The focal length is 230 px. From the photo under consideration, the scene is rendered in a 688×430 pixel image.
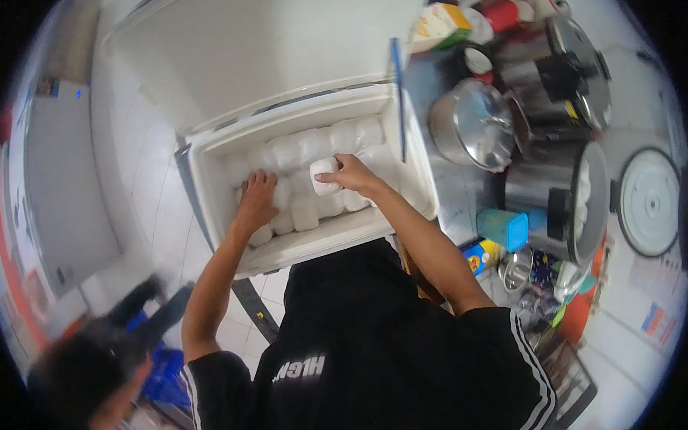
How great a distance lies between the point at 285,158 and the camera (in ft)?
1.815

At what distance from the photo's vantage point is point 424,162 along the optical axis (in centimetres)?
47.2

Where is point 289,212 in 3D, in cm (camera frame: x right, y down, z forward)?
(-13.9, -0.7, 58.3)

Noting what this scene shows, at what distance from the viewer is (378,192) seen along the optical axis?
0.422m

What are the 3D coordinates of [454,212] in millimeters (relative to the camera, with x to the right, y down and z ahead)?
(323, -8, 626)

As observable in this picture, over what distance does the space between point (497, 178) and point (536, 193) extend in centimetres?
15.0

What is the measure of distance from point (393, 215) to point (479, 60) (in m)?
0.572

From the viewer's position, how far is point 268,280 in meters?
1.436

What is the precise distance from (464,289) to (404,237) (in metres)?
0.144

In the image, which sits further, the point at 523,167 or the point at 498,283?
the point at 498,283

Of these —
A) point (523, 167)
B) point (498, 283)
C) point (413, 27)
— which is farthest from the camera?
point (498, 283)

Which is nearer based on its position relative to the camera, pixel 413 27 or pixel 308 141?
pixel 413 27

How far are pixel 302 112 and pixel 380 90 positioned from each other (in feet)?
0.569

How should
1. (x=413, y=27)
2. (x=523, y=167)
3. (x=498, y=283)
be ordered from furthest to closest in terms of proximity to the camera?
1. (x=498, y=283)
2. (x=523, y=167)
3. (x=413, y=27)

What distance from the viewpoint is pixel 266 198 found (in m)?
0.492

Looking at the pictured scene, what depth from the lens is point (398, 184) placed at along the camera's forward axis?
596 millimetres

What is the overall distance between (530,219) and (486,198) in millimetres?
172

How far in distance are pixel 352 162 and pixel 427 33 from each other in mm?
408

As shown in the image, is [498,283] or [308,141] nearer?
[308,141]

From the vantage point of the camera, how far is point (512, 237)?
502mm

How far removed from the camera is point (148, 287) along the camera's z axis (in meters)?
1.211

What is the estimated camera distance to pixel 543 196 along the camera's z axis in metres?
0.506

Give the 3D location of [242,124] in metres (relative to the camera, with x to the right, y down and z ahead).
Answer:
(-0.207, -0.187, 0.419)
